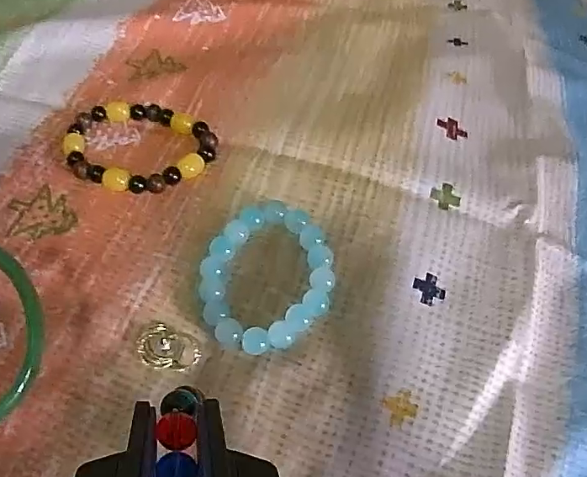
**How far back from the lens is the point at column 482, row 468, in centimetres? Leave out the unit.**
18.8

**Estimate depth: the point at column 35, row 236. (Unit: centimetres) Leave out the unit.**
23.1

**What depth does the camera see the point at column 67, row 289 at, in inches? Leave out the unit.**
8.5

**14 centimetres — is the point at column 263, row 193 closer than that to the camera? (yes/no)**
No.

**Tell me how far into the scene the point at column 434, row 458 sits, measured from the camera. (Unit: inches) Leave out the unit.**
7.5

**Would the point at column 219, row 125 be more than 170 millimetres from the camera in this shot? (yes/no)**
Yes.

